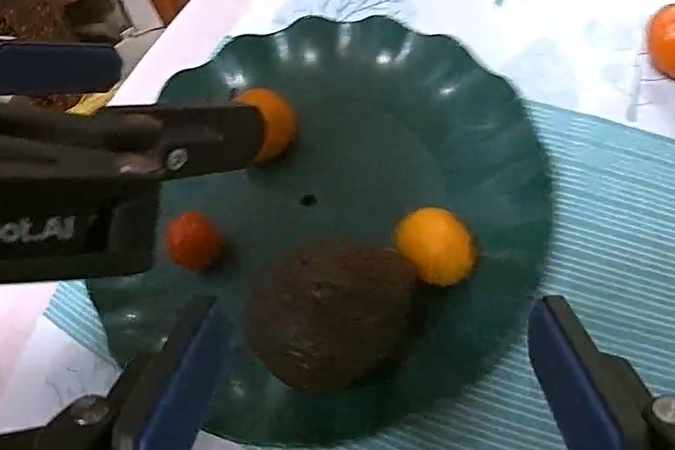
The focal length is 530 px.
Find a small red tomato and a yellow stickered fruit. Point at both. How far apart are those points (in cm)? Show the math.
Small red tomato: at (195, 245), depth ≈ 24.2 cm
Yellow stickered fruit: at (431, 237), depth ≈ 22.2 cm
Offset across the image ≈ 11.0 cm
Depth offset = 24.2 - 22.2 = 2.0 cm
Distance = √(offset across the image² + depth offset²) = √(11.0² + 2.0²) = 11.2 cm
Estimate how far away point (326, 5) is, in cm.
36.7
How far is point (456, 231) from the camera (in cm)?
22.4
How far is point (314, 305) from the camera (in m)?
0.19
